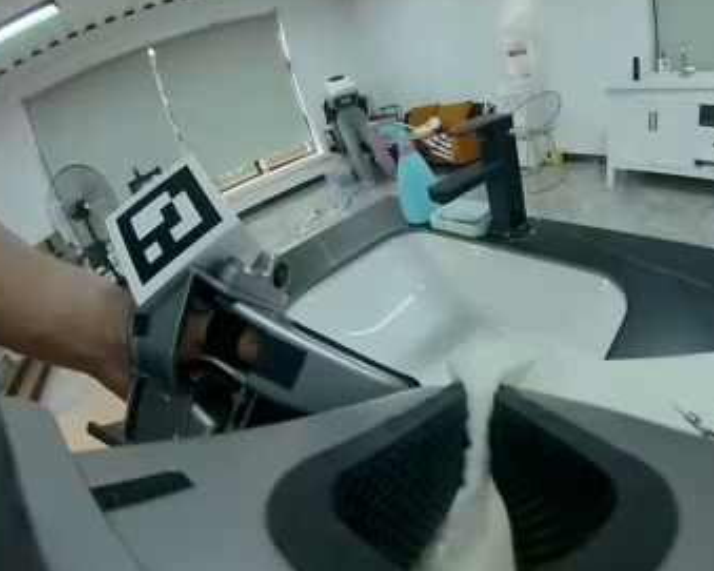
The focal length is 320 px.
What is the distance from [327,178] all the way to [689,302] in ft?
13.898

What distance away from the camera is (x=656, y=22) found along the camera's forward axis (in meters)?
1.088

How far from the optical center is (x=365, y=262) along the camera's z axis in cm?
58.4

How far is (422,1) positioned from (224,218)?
404.7 cm

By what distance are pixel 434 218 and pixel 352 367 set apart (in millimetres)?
436

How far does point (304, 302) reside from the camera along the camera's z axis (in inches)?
21.00

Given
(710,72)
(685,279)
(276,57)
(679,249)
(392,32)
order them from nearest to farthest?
(685,279)
(679,249)
(710,72)
(392,32)
(276,57)

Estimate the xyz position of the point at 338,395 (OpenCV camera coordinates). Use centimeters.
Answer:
(-1.0, 5.1, 15.5)

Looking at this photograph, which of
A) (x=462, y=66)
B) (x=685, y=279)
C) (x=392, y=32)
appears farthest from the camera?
(x=392, y=32)

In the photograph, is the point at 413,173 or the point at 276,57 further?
the point at 276,57

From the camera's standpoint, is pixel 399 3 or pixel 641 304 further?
pixel 399 3

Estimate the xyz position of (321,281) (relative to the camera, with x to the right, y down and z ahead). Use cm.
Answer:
(-6.0, -0.7, 56.1)

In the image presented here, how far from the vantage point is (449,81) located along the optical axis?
3033mm

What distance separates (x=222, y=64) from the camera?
3.750 meters

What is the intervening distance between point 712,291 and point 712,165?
2.035 metres

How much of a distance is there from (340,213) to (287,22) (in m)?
3.043

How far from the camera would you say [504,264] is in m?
0.420

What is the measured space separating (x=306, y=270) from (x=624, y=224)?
1790 millimetres

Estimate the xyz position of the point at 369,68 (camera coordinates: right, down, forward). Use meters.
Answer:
(-0.015, -3.101, 4.099)

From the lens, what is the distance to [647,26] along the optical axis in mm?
1128

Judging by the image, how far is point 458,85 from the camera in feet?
9.725

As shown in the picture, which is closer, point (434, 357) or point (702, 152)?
point (434, 357)

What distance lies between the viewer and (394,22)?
3.217m
